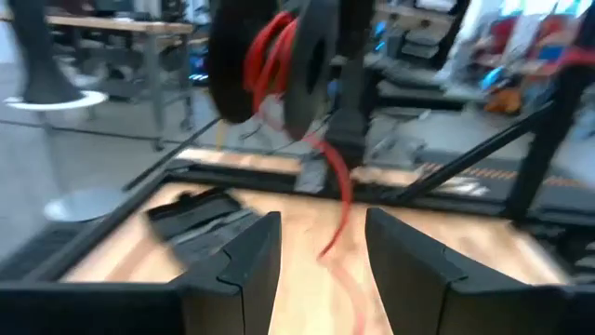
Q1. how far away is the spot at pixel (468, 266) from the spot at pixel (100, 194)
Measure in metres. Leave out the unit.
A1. 2.29

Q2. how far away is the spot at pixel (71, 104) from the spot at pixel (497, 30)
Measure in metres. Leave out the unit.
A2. 5.23

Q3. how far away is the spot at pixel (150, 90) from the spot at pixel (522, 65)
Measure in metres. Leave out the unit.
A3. 4.39

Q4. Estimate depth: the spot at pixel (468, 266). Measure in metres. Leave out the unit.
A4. 0.06

